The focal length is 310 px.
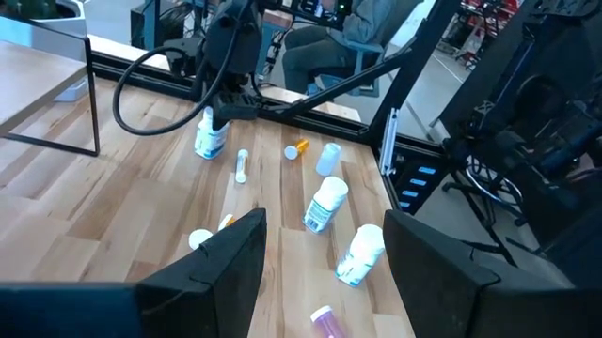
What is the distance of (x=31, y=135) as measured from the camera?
454mm

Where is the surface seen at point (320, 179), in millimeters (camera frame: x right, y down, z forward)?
(34, 16, 595)

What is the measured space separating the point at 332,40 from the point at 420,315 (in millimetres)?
1961

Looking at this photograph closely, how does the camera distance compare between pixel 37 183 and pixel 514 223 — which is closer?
pixel 37 183

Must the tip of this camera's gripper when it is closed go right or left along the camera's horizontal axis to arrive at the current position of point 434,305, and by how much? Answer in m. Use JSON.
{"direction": "right", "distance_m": 0.022}

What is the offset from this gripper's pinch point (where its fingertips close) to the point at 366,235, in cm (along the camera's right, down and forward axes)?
(7.3, 6.4, 28.8)

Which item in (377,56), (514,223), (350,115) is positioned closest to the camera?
(350,115)

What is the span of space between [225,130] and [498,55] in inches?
108.54

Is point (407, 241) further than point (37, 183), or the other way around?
point (37, 183)

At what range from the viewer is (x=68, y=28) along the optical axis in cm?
46.9

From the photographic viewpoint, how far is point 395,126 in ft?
2.284

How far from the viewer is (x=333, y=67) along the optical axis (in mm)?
1927

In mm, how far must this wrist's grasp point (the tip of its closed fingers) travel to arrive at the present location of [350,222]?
434

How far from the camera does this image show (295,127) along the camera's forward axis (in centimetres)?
71.8

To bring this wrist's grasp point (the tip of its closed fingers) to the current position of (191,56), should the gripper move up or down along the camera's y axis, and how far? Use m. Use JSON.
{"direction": "up", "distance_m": 0.170}

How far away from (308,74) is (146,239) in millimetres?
1697

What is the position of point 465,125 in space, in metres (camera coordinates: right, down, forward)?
(0.411, -0.117, 0.767)

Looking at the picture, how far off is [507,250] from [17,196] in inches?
98.28

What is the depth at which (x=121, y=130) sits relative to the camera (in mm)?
524

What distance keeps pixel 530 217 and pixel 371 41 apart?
1.807 meters

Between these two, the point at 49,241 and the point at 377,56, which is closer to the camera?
the point at 49,241

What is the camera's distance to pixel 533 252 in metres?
2.155

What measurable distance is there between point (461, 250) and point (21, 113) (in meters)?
0.377

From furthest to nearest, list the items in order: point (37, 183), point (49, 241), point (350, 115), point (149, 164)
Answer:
1. point (350, 115)
2. point (149, 164)
3. point (37, 183)
4. point (49, 241)

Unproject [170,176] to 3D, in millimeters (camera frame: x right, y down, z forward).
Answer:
(-209, 7, 481)

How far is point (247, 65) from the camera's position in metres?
0.394

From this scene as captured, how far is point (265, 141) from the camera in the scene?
0.636m
